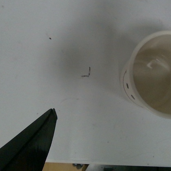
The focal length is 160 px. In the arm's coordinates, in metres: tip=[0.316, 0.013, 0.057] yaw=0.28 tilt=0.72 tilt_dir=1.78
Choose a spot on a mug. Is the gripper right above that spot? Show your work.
Mug: at (169, 73)
Going straight down, the gripper lands at: (102, 108)
Offset right in the image ≈ 0.105 m
Offset up in the image ≈ 0.057 m
Image right, in the arm's axes = (cos(yaw), sin(yaw)) = (cos(0.28), sin(0.28)) = (0.961, 0.276)
Image up, in the arm's axes = (-sin(yaw), cos(yaw)) = (-0.276, 0.961)
Move = offset right × image right + offset up × image up = 0.105 × (0.961, 0.276) + 0.057 × (-0.276, 0.961) = (0.085, 0.084) m
Target = tip + move = (0.316, 0.013) + (0.085, 0.084) = (0.401, 0.097) m
Distance to move = √(0.085² + 0.084²) = 0.120 m
Lined up (within 0.02 m)? 0.120 ≥ 0.02, so no
